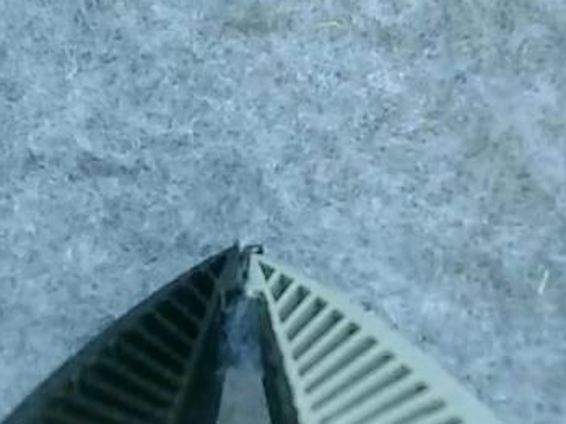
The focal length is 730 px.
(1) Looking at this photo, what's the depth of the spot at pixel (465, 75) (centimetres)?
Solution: 13 centimetres
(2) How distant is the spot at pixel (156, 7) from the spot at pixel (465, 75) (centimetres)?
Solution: 6 centimetres
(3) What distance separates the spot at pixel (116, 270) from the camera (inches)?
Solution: 5 inches
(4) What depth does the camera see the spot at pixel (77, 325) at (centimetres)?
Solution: 14 centimetres
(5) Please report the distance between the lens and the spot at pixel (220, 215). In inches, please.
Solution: 5 inches
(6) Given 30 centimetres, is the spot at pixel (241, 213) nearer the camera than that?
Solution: yes
